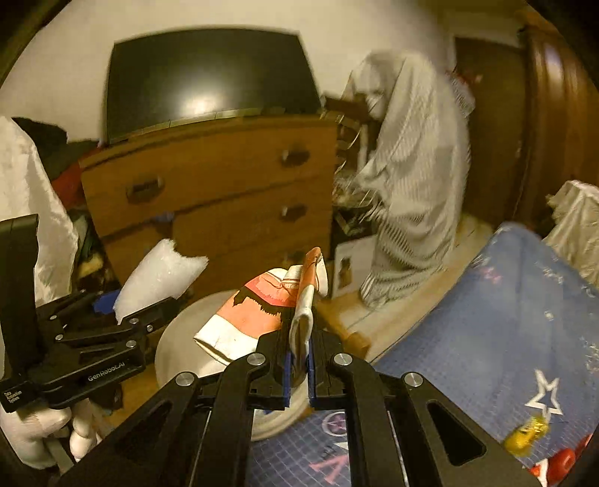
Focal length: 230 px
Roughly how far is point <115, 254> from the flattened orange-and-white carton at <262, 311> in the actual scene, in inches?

about 23 inches

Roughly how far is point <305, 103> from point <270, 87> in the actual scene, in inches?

about 6 inches

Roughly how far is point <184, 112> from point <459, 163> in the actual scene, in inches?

about 61 inches

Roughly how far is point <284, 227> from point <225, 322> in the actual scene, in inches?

about 25 inches

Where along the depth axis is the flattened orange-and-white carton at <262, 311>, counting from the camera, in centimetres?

about 13 centimetres

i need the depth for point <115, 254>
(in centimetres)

about 46 centimetres

